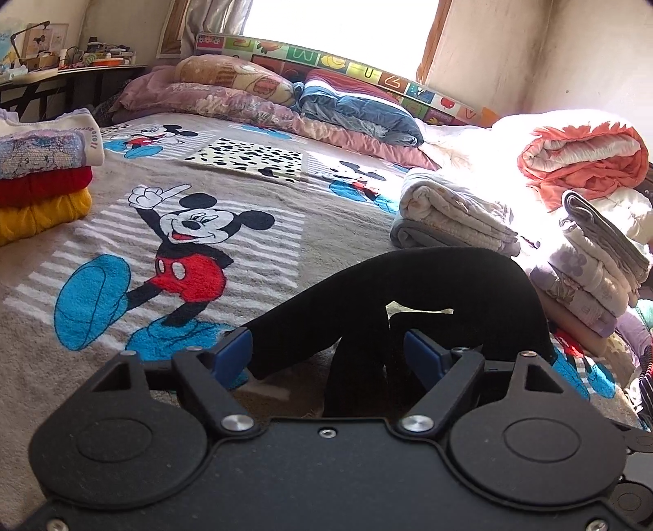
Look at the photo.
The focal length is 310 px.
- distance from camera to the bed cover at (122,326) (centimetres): 20.9
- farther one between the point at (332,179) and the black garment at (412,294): point at (332,179)
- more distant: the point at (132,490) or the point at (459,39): point at (459,39)
